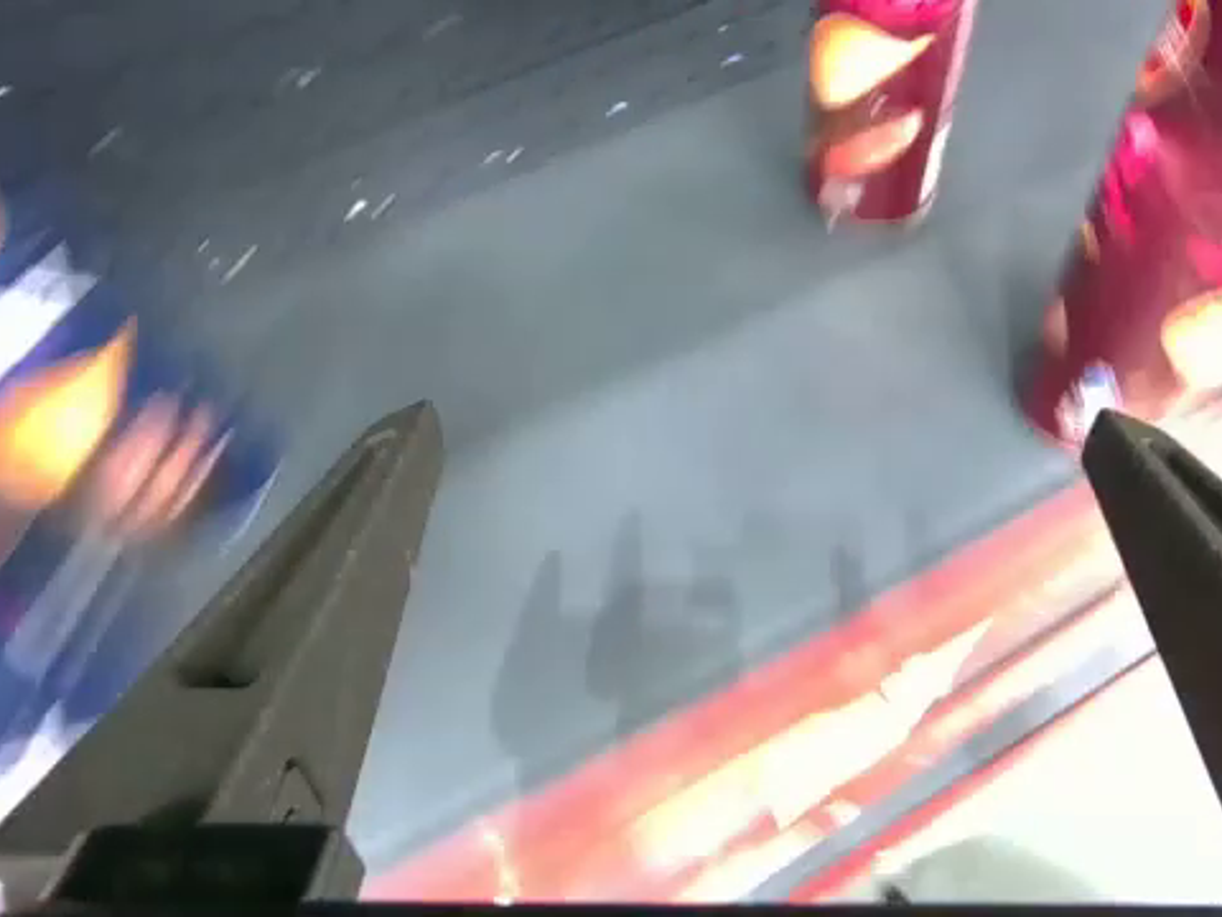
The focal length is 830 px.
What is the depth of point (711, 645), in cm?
29.6
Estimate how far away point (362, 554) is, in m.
0.095
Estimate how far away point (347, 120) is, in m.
0.380
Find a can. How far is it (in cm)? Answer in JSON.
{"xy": [887, 42], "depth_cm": 32.4}
